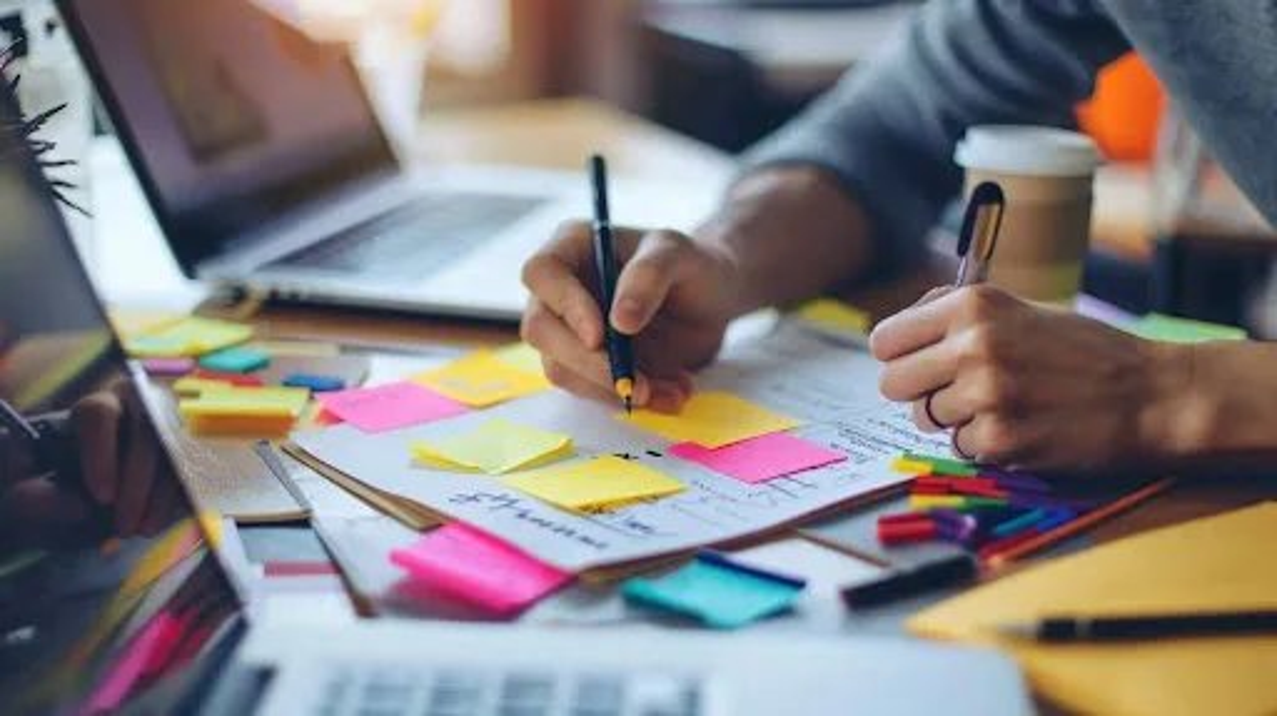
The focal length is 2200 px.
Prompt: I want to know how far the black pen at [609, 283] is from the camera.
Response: About 123.6 cm.

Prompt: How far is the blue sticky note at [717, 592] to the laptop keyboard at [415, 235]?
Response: About 64.7 cm.

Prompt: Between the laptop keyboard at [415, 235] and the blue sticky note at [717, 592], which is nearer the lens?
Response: The blue sticky note.

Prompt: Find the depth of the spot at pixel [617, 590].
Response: About 96.8 cm.

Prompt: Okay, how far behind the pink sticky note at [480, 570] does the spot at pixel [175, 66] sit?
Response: About 45.4 cm.

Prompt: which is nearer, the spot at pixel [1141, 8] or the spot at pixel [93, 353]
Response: The spot at pixel [93, 353].

